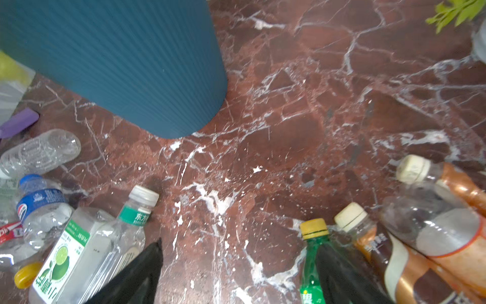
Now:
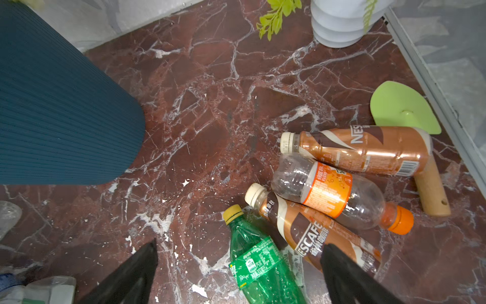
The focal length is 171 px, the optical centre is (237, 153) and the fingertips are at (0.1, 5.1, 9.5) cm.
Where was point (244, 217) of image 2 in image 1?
[329, 239]
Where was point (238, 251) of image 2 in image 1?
[316, 278]
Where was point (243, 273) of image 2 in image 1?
out of view
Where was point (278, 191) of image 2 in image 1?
[396, 228]
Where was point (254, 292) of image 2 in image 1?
out of view
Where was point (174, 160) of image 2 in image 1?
[249, 141]
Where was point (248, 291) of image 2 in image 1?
out of view
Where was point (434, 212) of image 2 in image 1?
out of view
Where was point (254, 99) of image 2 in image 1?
[367, 103]
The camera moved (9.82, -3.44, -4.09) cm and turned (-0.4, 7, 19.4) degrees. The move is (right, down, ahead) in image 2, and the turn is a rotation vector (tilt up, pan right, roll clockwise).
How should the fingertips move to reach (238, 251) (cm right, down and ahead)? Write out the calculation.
In image 1: (316, 278)
Lens distortion: small
Without the rotation = (316, 278) rotated by (0.4, -7, -19.4) degrees = (326, 241)
Shift in x = 326 - 238 = 88 px
Pixels from centre = 326 - 237 = 89 px
Depth = (focal length * move right - pixels from centre * move ahead) / shift = (171 * 9.82 - 89 * (-4.09)) / 88 = (1679.22 - (-364.01)) / 88 = 2043.23 / 88 = 23.2 cm
Right of the camera: about 0.1 cm
Down from the camera: about 12.5 cm
From the fingertips = (right, down, depth) - fingertips = (0.1, 12.5, 23.2) - (0.1, 5.1, 9.5) = (0.0, 7.4, 13.7) cm
Would the fingertips close on that exact spot? no
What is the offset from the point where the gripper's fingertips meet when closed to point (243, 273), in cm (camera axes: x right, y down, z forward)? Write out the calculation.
In image 1: out of view, so can't triangulate
Estimated depth: about 22.1 cm
Right of the camera: about 0.8 cm
Down from the camera: about 14.6 cm
From the fingertips = (right, down, depth) - fingertips = (0.8, 14.6, 22.1) - (0.1, 5.1, 9.5) = (0.7, 9.5, 12.6) cm
Would the fingertips close on that exact spot? no
